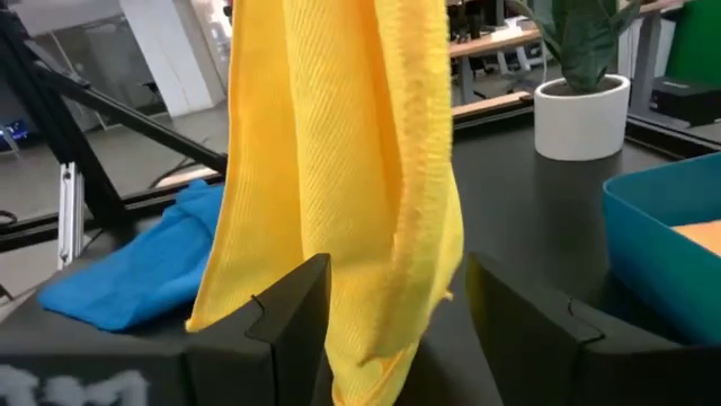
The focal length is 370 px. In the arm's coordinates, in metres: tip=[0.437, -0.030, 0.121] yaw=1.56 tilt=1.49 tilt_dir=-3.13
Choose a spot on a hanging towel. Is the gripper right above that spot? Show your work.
Hanging towel: at (339, 148)
Spot straight below the gripper: (397, 266)
Error right in the image ≈ -0.011 m
Error up in the image ≈ 0.025 m
Image right, in the arm's axes = (cos(yaw), sin(yaw)) = (cos(1.56), sin(1.56)) = (0.011, 1.000)
Image up, in the arm's axes = (-sin(yaw), cos(yaw)) = (-1.000, 0.011)
Move = error right × image right + error up × image up = -0.011 × (0.011, 1.000) + 0.025 × (-1.000, 0.011) = (-0.025, -0.011) m
New position = tip + move = (0.437, -0.030) + (-0.025, -0.011) = (0.412, -0.041) m
Distance to move = √((-0.025)² + (-0.011)²) = 0.027 m
Lined up (within 0.02 m)? 0.027 ≥ 0.02, so no
